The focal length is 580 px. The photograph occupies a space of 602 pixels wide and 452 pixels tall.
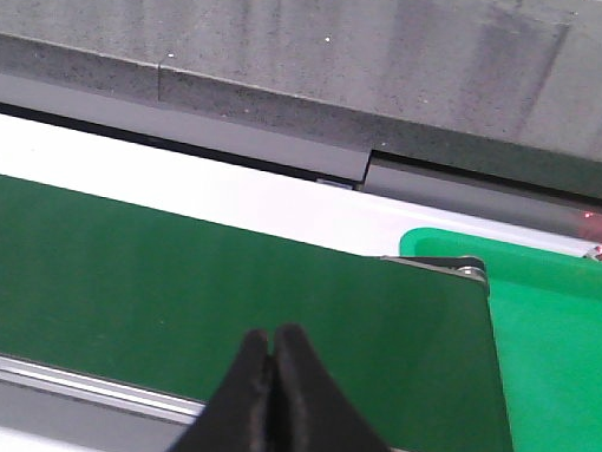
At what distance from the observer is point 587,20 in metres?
0.922

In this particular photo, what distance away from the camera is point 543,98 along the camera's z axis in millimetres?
645

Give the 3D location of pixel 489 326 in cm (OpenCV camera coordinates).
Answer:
(12.3, 6.5, 39.0)

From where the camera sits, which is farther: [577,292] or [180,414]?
[577,292]

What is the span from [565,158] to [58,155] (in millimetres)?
485

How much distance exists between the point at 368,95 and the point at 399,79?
61 millimetres

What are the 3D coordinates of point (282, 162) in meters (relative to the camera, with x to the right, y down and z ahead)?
(-0.019, -0.067, 0.607)

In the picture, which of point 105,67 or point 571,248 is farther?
point 571,248

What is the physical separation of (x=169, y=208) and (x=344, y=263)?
0.201 m

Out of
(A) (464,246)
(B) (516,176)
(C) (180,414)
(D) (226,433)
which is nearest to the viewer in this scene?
(D) (226,433)

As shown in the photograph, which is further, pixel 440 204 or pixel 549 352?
pixel 440 204

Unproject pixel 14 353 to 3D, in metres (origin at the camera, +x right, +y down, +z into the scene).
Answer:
(-0.154, 0.069, 0.310)

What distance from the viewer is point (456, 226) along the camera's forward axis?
592 mm

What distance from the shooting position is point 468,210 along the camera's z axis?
0.611 m

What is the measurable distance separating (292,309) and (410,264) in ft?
0.338

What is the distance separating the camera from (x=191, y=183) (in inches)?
22.44

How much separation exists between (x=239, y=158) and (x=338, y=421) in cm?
54.4

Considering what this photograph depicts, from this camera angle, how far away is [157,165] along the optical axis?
22.92 inches

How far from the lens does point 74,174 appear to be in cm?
55.0

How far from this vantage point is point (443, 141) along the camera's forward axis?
556 mm

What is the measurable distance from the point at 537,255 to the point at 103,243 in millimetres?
367

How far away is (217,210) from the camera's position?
1.788 feet

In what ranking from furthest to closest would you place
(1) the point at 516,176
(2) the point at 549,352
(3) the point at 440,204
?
1. (3) the point at 440,204
2. (1) the point at 516,176
3. (2) the point at 549,352
